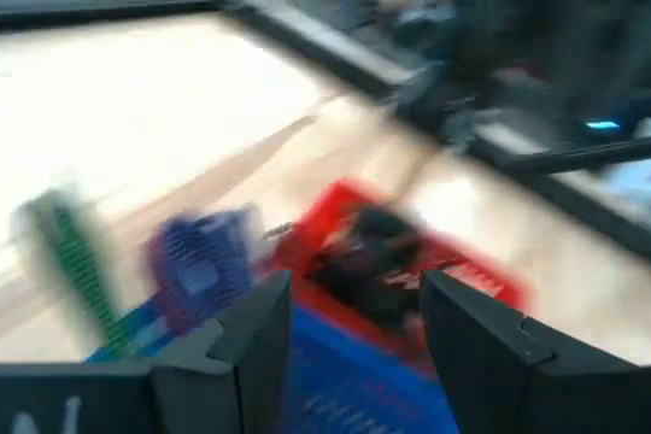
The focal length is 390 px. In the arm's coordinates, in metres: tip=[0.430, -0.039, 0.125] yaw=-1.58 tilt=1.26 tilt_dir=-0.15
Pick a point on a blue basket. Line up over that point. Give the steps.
Blue basket: pixel (345, 374)
Going straight down, the gripper lands: below the image
Offset right in the image ≈ 0.034 m
Offset up in the image ≈ 0.023 m
Image right, in the arm's axes = (cos(yaw), sin(yaw)) = (cos(-1.58), sin(-1.58)) = (-0.009, -1.000)
Image up, in the arm's axes = (-sin(yaw), cos(yaw)) = (1.000, -0.009)
Move = offset right * image right + offset up * image up = 0.034 * (-0.009, -1.000) + 0.023 * (1.000, -0.009) = (0.023, -0.034) m
New position = tip + move = (0.430, -0.039) + (0.023, -0.034) = (0.453, -0.073) m
Distance to move = sqrt(0.023^2 + (-0.034)^2) = 0.041 m
Lined up to begin with (within 0.02 m)? 0.041 >= 0.02, so no
